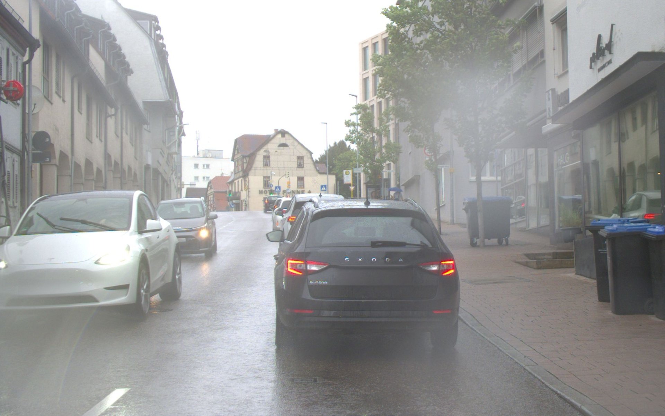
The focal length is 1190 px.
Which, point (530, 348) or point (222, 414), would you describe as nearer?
point (222, 414)

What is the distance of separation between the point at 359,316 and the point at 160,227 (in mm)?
5629

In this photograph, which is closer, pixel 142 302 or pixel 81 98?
pixel 142 302

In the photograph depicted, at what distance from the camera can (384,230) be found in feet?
34.3

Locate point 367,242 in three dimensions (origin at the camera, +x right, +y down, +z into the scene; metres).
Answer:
(0.33, 0.34, 10.51)

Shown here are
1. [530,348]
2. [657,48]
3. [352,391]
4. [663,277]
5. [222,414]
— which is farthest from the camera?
[657,48]

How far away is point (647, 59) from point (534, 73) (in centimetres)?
1684

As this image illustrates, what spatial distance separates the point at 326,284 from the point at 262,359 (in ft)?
3.42

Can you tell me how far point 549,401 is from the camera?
29.3ft

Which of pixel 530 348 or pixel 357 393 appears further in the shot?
pixel 530 348

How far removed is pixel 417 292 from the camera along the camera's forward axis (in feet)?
34.2

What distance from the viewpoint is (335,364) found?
34.7 ft

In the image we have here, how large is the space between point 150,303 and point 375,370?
461cm

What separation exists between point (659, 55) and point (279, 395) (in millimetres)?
7626

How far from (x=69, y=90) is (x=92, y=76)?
625cm

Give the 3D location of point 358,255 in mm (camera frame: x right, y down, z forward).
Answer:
(254, 451, 10451)

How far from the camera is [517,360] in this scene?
10.4 m

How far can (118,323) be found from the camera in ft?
45.9

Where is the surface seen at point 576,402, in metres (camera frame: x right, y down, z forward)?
(1.80, 1.44, 8.68)

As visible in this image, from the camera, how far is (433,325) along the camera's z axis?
1044 centimetres

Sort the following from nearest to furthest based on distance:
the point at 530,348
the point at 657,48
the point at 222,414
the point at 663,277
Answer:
the point at 222,414 → the point at 530,348 → the point at 663,277 → the point at 657,48

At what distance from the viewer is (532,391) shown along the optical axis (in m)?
9.25

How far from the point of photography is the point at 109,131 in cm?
5336
